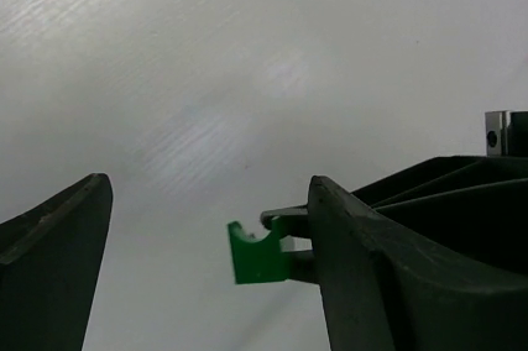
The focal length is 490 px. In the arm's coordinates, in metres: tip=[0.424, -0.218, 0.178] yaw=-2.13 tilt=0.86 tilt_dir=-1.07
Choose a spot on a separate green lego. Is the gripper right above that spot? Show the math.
Separate green lego: at (260, 260)
Where the gripper would land: (80, 118)
Gap right in the picture ~ 0.012 m
Gap up in the picture ~ -0.023 m
Picture right, in the arm's axes = (cos(yaw), sin(yaw)) = (cos(-2.13), sin(-2.13)) = (-0.531, -0.848)
Picture up, in the arm's axes = (-sin(yaw), cos(yaw)) = (0.848, -0.531)
Move = gap right * picture right + gap up * picture up = 0.012 * (-0.531, -0.848) + (-0.023) * (0.848, -0.531) = (-0.026, 0.002) m
Goal = tip + move = (0.424, -0.218) + (-0.026, 0.002) = (0.398, -0.216) m
Distance to move = sqrt((-0.026)**2 + 0.002**2) = 0.026 m
Lined up (within 0.02 m)? 0.026 >= 0.02, so no
